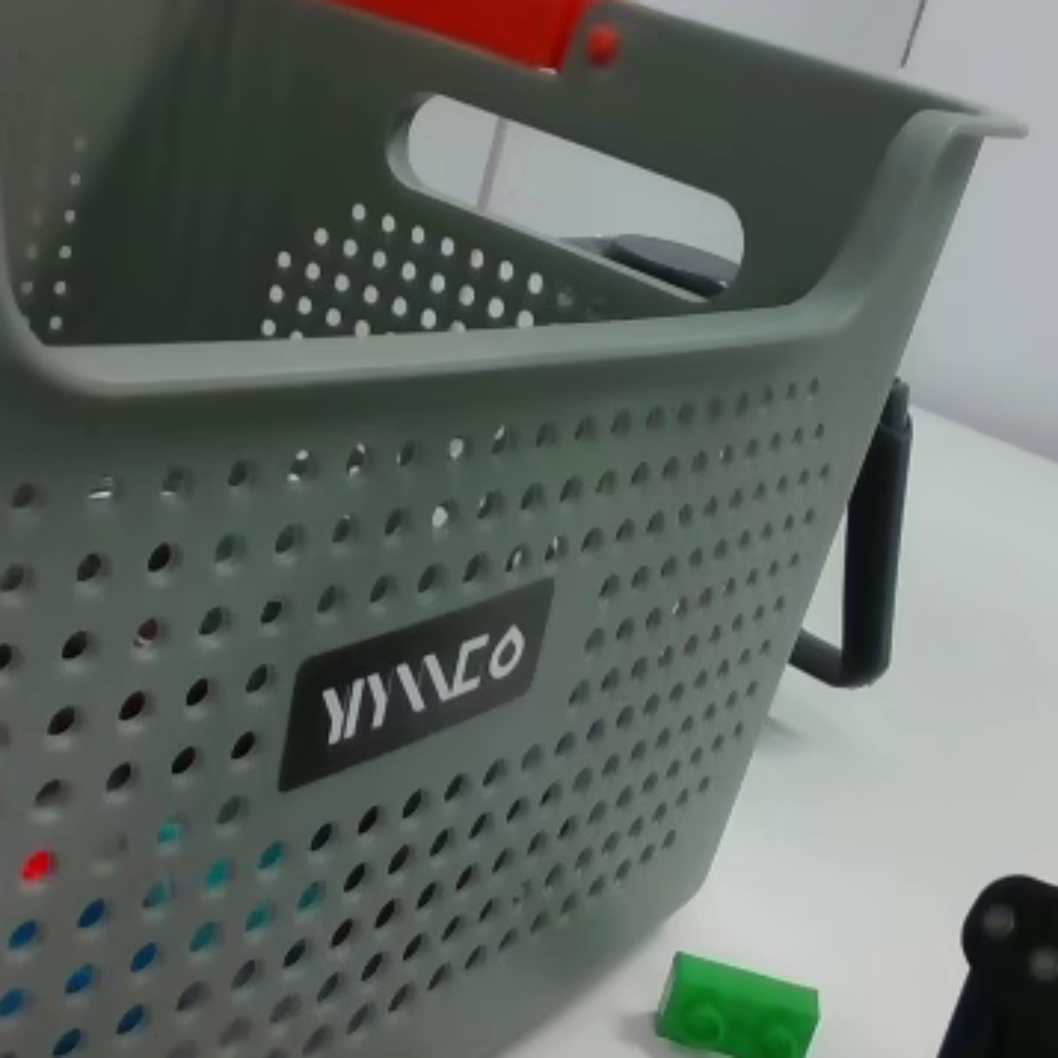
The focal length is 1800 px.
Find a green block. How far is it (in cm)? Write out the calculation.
Position in the image: (727, 1009)
Endpoints: (664, 992), (809, 1034)
Span in the image = sqrt((809 - 664)**2 + (1034 - 992)**2) = 151 px
True span ~ 3.1 cm
Depth = focal length * true span / span in the image = 1800 * 3.1 / 151 = 37.0 cm
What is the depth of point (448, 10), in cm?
47.2
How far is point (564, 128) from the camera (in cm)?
46.1
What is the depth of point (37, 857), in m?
0.223
